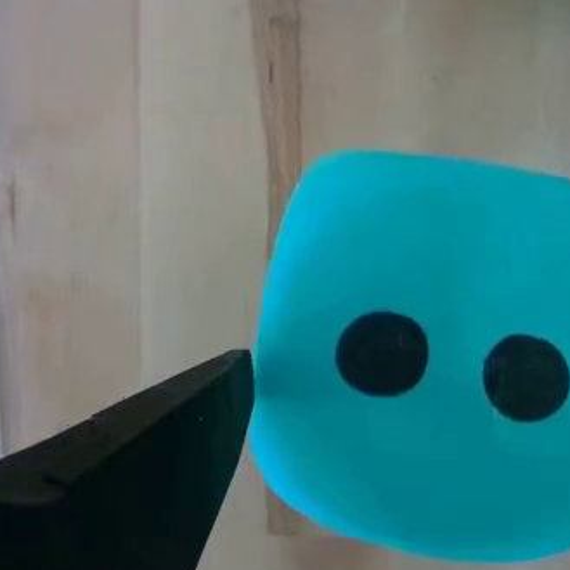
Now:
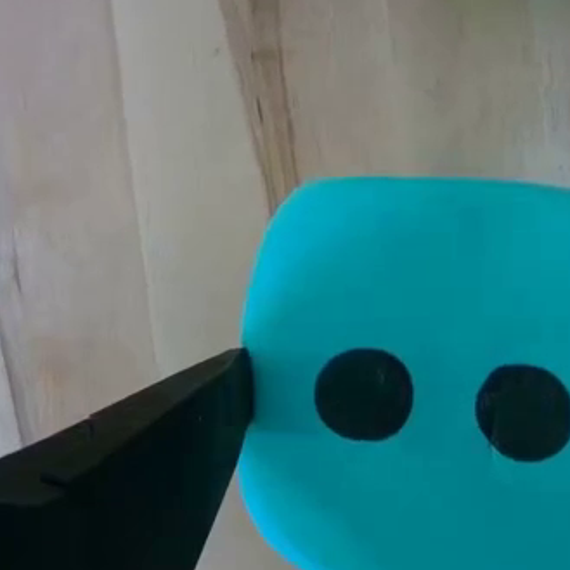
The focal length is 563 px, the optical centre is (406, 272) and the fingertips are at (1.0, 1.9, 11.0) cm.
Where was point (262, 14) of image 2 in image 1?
out of view
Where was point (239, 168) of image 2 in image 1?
[245, 125]
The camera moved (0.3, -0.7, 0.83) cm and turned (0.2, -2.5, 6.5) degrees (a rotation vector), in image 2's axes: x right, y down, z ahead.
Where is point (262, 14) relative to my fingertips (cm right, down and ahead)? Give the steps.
Match in image 1: out of view, so can't triangulate
Depth ≈ 16.5 cm
Right of the camera = (x − centre x) × depth / focal length = (262 − 406) × 16.5 / 563 = -4.2 cm
Down from the camera = (y − centre y) × depth / focal length = (14 − 272) × 16.5 / 563 = -7.6 cm
From the fingertips = (right, down, depth) − fingertips = (-4.2, -7.6, 16.5) − (1.0, 1.9, 11.0) = (-5.2, -9.5, 5.5) cm
Between the fingers? no
